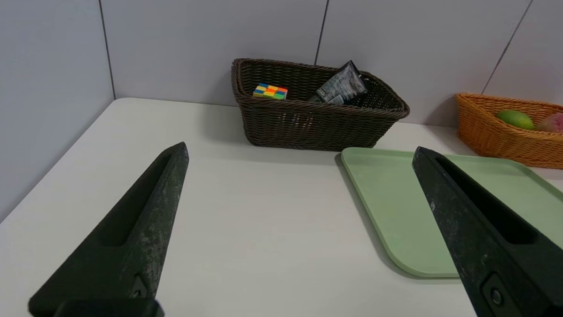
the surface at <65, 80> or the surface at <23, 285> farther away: The surface at <65, 80>
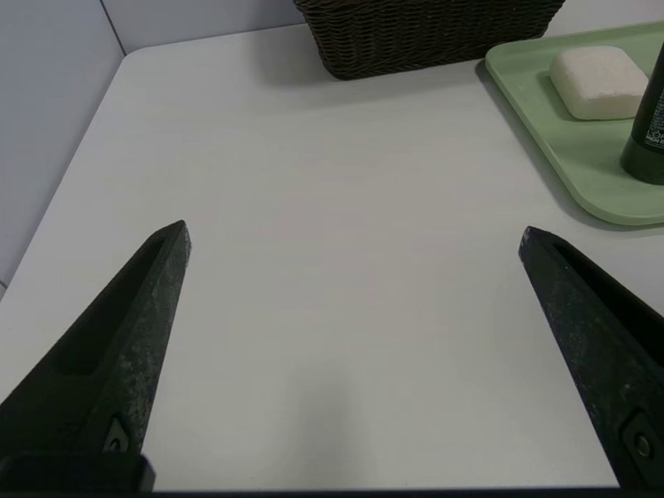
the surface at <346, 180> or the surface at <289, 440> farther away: The surface at <346, 180>
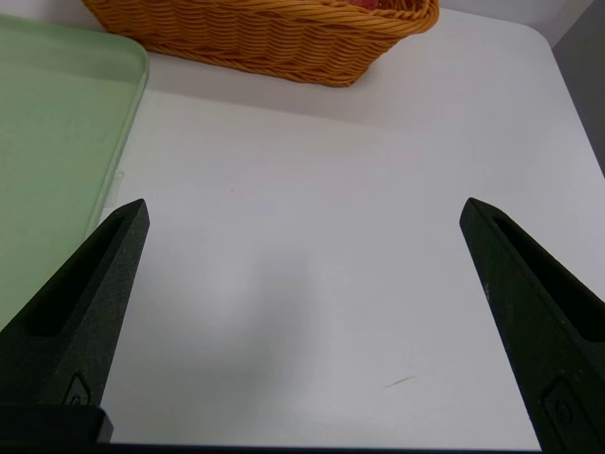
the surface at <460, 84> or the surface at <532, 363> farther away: The surface at <460, 84>
